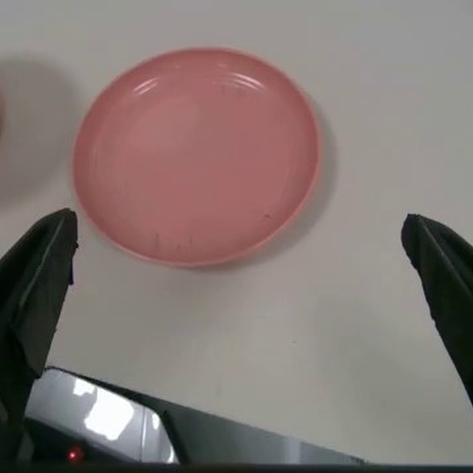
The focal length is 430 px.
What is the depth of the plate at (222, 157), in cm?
31.1
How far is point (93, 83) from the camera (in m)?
0.360
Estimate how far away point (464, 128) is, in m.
0.312
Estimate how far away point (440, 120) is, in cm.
31.6
